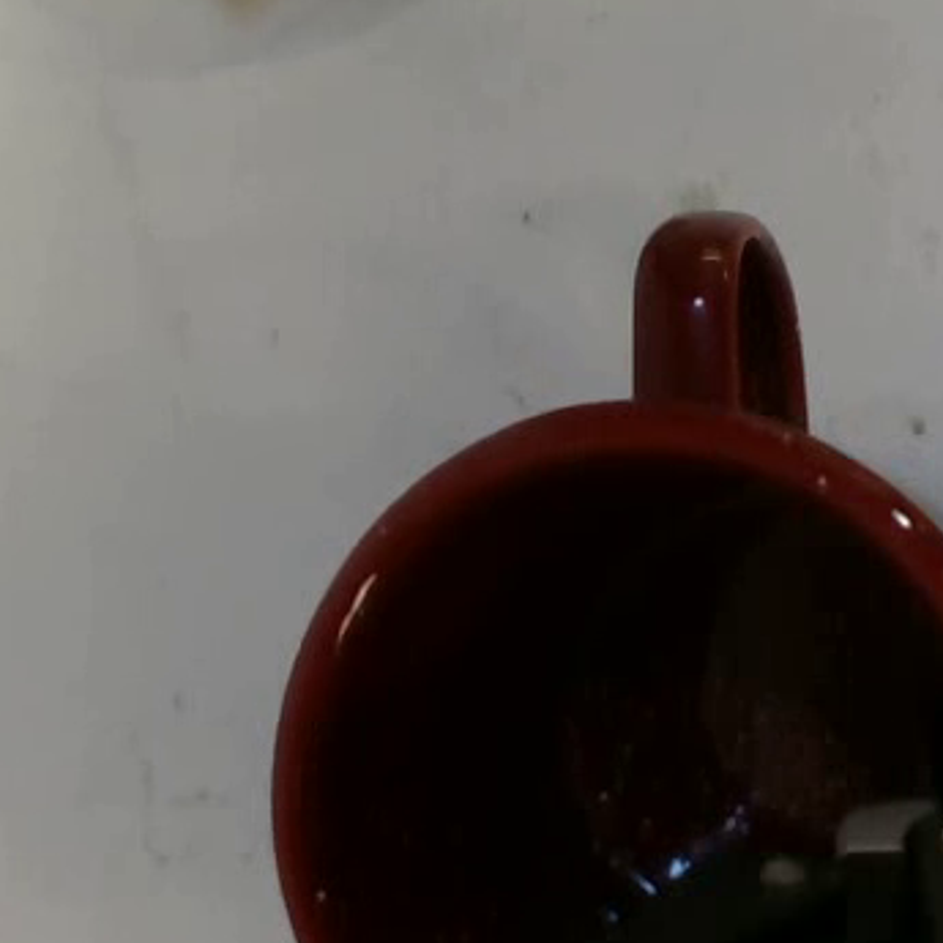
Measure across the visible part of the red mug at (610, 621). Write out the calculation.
Real span ≈ 7.9 cm
Edge pixels: (281, 727), (926, 520)
Span in pixels = sqrt((926 - 281)^2 + (727 - 520)^2) = 677 px
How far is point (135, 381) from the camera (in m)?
0.33
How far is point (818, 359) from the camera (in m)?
0.30
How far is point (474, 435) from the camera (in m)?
0.31
